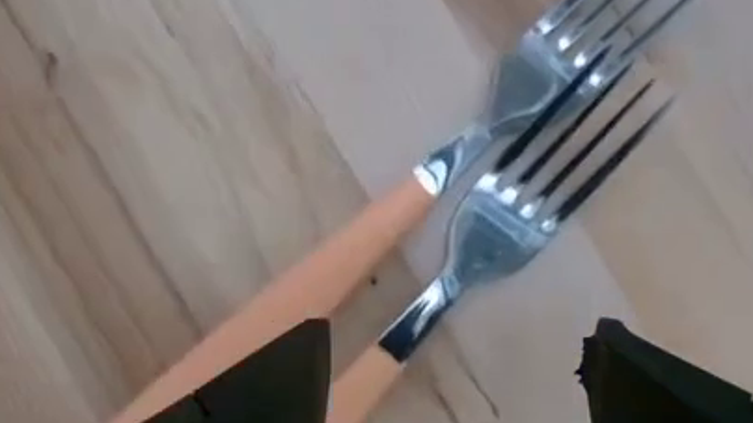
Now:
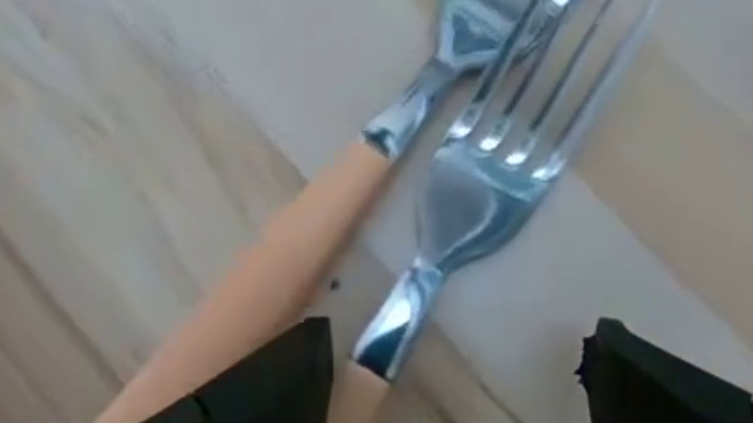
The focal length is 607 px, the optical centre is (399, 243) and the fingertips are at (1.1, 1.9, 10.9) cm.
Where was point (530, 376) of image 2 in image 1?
[511, 378]
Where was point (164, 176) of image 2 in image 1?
[254, 174]
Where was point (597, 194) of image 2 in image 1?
[590, 249]
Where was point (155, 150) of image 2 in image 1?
[249, 150]
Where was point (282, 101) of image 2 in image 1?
[358, 128]
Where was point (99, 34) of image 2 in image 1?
[215, 41]
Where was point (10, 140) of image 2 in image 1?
[132, 117]
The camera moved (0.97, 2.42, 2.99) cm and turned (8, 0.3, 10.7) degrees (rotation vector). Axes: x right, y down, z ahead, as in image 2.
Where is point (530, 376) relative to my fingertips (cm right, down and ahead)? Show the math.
Same point in image 1: (511, 378)
Lens distortion: small
Without the rotation = (511, 378) rotated by (-8, -0.3, -10.7) degrees = (544, 445)
Parallax in y = 445 − 376 = 69 px
Pixels from centre = 445 − 243 = 202 px
Depth = (focal length × move down − pixels from centre × move ahead) / parallax = (607 × 2.42 − 202 × 2.99) / 69 = (1468.94 − 603.98) / 69 = 864.96 / 69 = 12.5 cm
Right of the camera = (x − centre x) × depth / focal length = (530 − 399) × 12.5 / 607 = 2.7 cm
Down from the camera = (y − centre y) × depth / focal length = (376 − 243) × 12.5 / 607 = 2.7 cm
From the fingertips = (right, down, depth) − fingertips = (2.7, 2.7, 12.5) − (1.1, 1.9, 10.9) = (1.6, 0.8, 1.6) cm
Would closing now pinch that exact spot? maybe
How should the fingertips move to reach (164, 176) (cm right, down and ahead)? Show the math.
Same point in image 1: (254, 174)
Lens distortion: small
Without the rotation = (254, 174) rotated by (-8, -0.3, -10.7) degrees = (249, 287)
Parallax in y = 287 − 176 = 111 px
Pixels from centre = 287 − 243 = 44 px
Depth = (focal length × move down − pixels from centre × move ahead) / parallax = (607 × 2.42 − 44 × 2.99) / 111 = (1468.94 − 131.56) / 111 = 1337.38 / 111 = 12.0 cm
Right of the camera = (x − centre x) × depth / focal length = (164 − 399) × 12.0 / 607 = -4.6 cm
Down from the camera = (y − centre y) × depth / focal length = (176 − 243) × 12.0 / 607 = -1.3 cm
From the fingertips = (right, down, depth) − fingertips = (-4.6, -1.3, 12.0) − (1.1, 1.9, 10.9) = (-5.7, -3.2, 1.1) cm
Would closing now pinch that exact spot? no
